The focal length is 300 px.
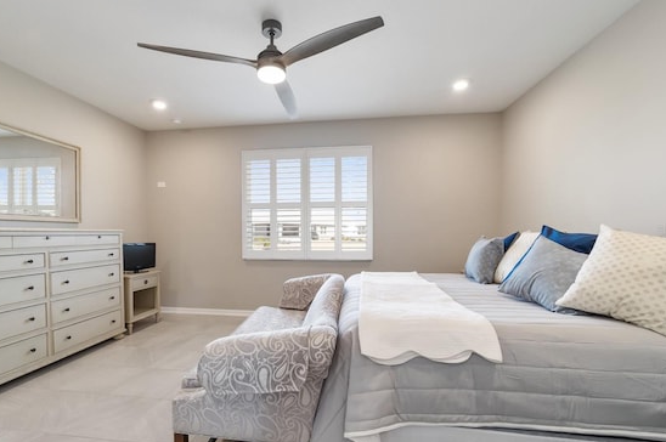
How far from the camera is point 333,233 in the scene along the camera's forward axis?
3.96 meters

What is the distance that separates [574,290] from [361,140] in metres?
2.92

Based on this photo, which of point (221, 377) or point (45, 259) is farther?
point (45, 259)

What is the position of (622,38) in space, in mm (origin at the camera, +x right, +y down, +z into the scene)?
(1886, -1195, 2182)

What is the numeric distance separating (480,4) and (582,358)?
203cm

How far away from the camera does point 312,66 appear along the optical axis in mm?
2647

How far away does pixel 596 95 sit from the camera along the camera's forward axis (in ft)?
7.92

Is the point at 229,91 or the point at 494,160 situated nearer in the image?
the point at 229,91

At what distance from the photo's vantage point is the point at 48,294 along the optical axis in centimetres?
236

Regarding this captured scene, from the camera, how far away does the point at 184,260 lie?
4.09 m

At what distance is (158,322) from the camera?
145 inches

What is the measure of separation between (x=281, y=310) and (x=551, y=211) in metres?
2.63

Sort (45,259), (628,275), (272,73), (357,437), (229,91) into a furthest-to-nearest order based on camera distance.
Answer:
(229,91) → (45,259) → (272,73) → (628,275) → (357,437)

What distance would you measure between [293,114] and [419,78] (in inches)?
48.8

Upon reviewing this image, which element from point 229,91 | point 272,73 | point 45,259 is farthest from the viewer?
point 229,91

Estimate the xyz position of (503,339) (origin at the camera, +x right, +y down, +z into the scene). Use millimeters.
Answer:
(676, 477, 1261)

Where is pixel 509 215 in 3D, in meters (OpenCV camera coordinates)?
(2.01, -0.06, 3.68)

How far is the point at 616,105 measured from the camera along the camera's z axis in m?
2.23

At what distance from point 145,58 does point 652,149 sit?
359 centimetres

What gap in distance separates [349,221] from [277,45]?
7.22ft

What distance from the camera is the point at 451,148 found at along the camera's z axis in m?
3.89

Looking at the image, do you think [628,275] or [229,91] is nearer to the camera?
[628,275]

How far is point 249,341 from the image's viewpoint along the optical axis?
4.12 feet
